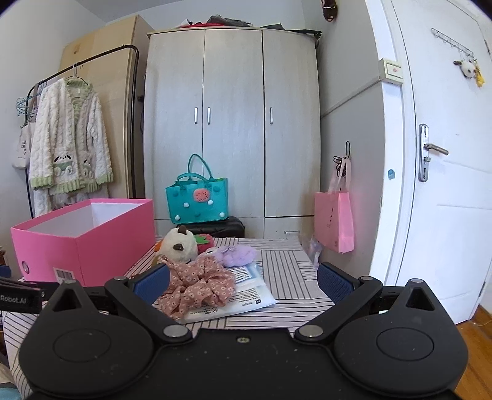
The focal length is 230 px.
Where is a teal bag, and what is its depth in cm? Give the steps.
Position in the image: (200, 200)
Edge pixels: (165, 190), (227, 185)
Size in the image = √((227 - 165)² + (190 - 185)²) = 62 px
True size ≈ 31.0 cm
Depth = focal length · true size / size in the image = 230 · 31.0 / 62 = 115.0 cm
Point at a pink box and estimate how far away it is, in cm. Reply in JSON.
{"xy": [94, 239], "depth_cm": 29.5}
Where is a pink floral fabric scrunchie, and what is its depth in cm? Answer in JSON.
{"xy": [199, 284], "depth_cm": 28.3}
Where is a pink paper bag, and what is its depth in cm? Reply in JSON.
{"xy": [334, 222], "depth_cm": 99.5}
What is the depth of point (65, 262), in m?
0.255
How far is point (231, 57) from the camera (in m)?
1.131
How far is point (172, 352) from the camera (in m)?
0.048
